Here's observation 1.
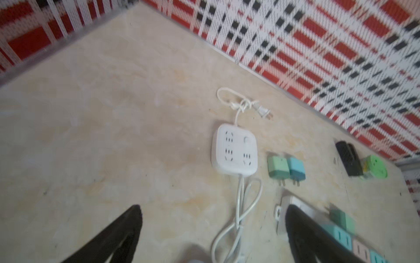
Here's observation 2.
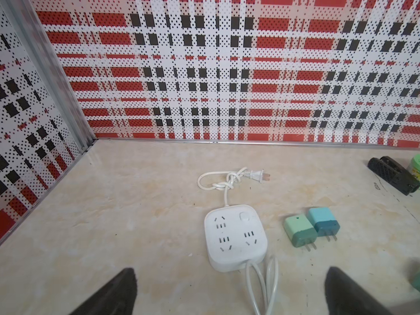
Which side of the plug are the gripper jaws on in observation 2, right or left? left
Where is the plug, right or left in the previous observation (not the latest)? right
